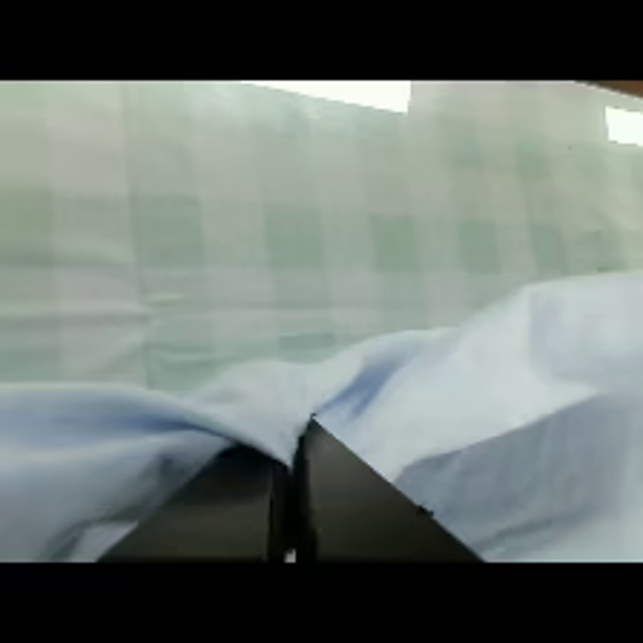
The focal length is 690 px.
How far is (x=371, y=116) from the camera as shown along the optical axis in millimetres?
455

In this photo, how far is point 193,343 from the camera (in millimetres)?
352

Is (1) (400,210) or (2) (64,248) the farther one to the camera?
(1) (400,210)

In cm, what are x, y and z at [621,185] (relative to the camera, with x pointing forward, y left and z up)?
(59.9, -28.0, 12.8)

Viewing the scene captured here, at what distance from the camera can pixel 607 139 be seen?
1.973 feet

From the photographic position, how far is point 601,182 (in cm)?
58.4

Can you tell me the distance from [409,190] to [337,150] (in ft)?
0.195

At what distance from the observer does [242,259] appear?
379 mm

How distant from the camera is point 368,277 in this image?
0.424 meters

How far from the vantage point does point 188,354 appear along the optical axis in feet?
1.145

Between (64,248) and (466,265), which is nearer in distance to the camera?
(64,248)

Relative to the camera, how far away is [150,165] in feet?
1.184

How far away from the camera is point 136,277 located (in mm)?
343

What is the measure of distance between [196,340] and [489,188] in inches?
10.55

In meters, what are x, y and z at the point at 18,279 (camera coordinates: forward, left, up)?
(0.312, 0.127, 0.024)

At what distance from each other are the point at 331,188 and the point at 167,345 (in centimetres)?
15.1

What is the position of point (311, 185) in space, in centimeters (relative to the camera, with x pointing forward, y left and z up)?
(41.6, -0.7, 8.9)

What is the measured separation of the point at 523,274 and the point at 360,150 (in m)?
0.158

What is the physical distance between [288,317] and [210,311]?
0.047 metres

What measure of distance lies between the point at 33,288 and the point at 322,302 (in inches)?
6.33

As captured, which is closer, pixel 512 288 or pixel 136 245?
pixel 136 245
